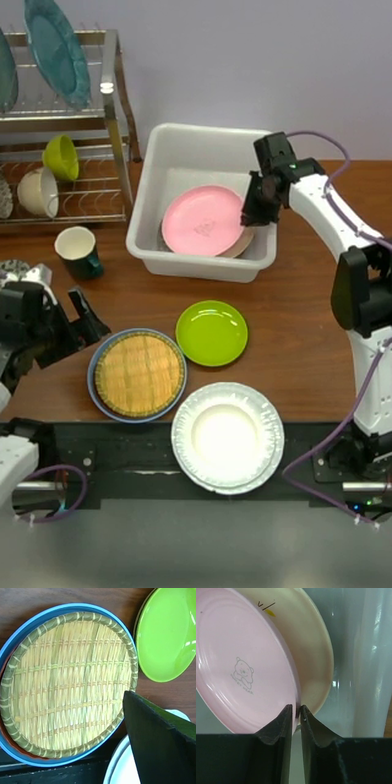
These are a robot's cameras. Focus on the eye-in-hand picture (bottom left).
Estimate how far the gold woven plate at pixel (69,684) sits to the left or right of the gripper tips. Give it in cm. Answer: Right by 1.2 centimetres.
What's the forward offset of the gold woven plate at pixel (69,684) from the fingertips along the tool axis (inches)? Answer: 3.1 inches.
